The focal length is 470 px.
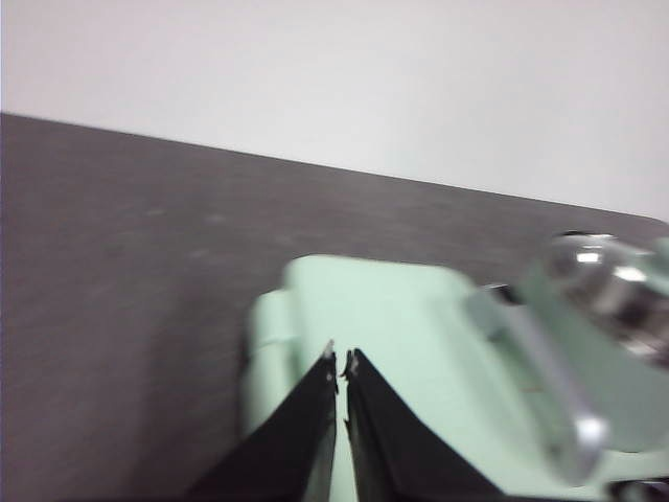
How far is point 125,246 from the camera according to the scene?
1.515 feet

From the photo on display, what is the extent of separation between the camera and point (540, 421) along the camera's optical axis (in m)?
0.290

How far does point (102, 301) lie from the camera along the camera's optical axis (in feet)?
1.297

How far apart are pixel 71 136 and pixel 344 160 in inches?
15.10

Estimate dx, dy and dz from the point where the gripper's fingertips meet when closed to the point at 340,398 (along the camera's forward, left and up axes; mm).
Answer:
(149, 2, -55)

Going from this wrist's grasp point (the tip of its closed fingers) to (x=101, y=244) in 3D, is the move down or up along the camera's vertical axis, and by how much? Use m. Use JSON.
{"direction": "up", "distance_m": 0.037}

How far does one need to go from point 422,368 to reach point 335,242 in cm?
28.9

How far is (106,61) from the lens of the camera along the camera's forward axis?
60.3cm

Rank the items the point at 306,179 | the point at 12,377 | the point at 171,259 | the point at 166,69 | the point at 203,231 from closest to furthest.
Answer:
1. the point at 12,377
2. the point at 171,259
3. the point at 203,231
4. the point at 166,69
5. the point at 306,179

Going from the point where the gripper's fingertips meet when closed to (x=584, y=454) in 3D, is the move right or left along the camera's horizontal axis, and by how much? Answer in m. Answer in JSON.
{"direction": "right", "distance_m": 0.130}

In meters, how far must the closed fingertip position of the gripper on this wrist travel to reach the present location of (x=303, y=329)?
0.194

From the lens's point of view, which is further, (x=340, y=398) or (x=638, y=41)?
(x=638, y=41)

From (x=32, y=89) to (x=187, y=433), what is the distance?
1.696 feet

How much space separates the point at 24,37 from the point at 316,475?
676 mm

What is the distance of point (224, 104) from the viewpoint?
2.200 ft

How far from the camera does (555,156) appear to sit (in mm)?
872

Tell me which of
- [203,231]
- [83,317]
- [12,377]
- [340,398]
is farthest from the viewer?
[203,231]

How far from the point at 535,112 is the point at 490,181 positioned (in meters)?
0.136

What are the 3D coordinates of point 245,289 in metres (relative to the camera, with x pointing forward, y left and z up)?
(0.458, 0.094, -0.036)

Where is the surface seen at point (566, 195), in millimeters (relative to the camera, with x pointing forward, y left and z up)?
(934, -438, 111)

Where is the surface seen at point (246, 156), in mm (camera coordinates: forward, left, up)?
(709, 143, 142)

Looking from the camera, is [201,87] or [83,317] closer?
[83,317]

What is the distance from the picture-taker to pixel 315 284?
34.9 centimetres

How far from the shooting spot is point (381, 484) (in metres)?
0.076

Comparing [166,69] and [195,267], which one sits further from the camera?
[166,69]

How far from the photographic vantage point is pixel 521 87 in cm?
77.1

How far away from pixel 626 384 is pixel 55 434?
370mm
